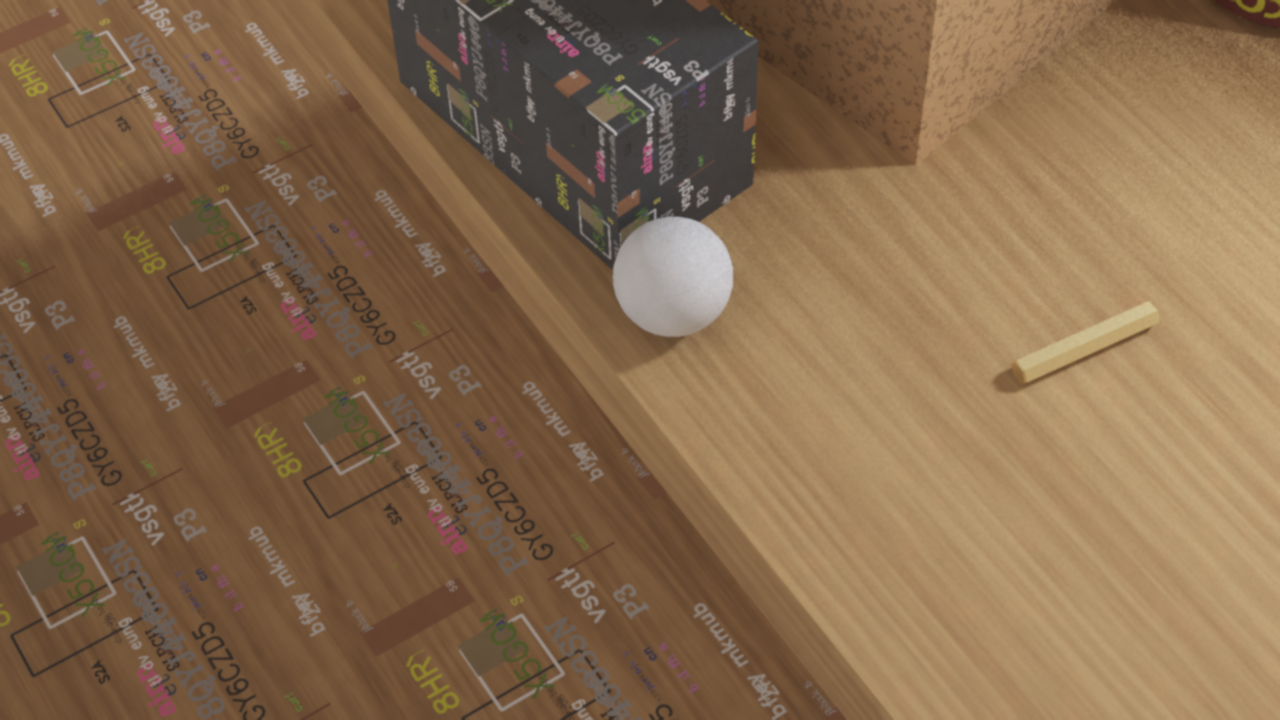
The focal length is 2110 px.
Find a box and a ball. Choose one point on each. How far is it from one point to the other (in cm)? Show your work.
Box: at (592, 102), depth ≈ 67.7 cm
Ball: at (673, 276), depth ≈ 68.3 cm
Difference across the image ≈ 6.1 cm
Depth difference = 68.3 − 67.7 = 0.6 cm
Total distance = √(difference across the image² + depth difference²) = √(6.1² + 0.6²) = 6.1 cm
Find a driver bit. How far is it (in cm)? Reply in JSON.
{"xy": [1085, 342], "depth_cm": 69.8}
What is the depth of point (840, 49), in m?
0.747
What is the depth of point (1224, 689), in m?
0.631
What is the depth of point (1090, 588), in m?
0.652
